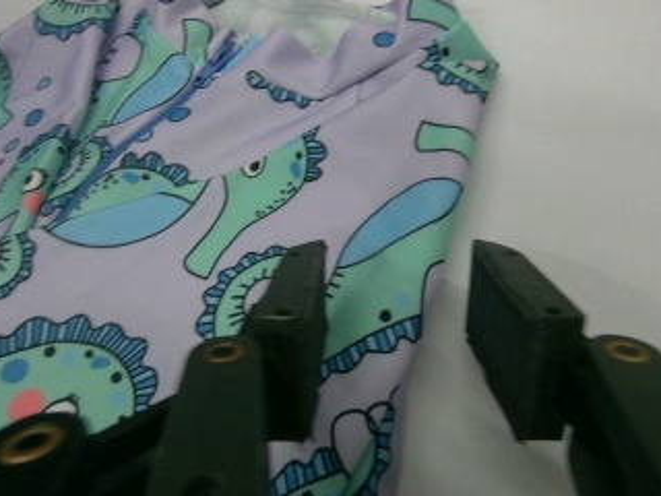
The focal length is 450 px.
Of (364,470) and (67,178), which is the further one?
(67,178)

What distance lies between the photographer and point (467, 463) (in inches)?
3.80

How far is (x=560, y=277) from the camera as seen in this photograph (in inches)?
4.43

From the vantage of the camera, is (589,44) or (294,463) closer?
(294,463)

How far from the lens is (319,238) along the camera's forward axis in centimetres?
12.5

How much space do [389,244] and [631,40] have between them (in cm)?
11.9

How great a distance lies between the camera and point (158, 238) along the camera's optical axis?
14.0 cm

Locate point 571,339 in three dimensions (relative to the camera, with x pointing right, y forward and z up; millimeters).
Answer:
(37, 66, -14)

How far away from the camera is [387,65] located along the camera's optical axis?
0.502 ft

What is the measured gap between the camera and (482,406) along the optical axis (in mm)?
102

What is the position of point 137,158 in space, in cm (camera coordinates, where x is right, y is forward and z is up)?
(-6.3, 15.1, 2.9)

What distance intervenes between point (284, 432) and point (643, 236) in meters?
0.104

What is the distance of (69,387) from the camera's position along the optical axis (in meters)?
0.117

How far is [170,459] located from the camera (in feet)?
0.162

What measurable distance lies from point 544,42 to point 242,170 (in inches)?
4.52

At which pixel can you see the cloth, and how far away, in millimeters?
[180, 156], 153 millimeters

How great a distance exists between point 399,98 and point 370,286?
6.7cm

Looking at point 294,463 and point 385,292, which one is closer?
point 294,463
